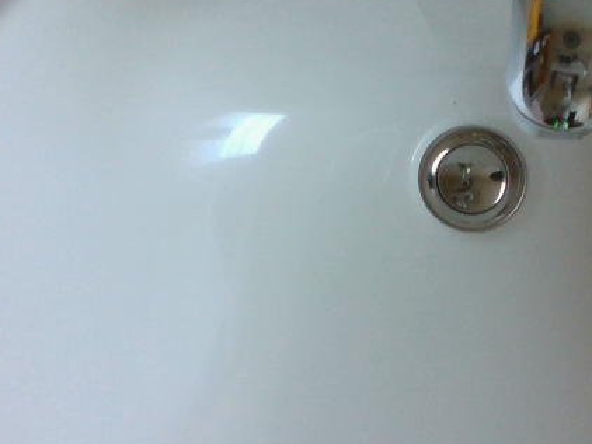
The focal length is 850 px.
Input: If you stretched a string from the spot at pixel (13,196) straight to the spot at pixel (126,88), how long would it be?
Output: about 5.7 centimeters
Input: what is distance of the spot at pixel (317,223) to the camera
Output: about 32.3 centimeters
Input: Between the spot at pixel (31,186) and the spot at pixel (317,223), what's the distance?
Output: about 10.6 centimeters
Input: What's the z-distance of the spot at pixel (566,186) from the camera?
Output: about 31.6 centimeters
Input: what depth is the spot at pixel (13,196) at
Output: about 31.5 centimeters
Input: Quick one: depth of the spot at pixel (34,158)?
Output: about 31.7 centimeters
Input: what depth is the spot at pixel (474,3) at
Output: about 30.4 centimeters
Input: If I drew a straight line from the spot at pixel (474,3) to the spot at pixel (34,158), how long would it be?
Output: about 16.9 centimeters
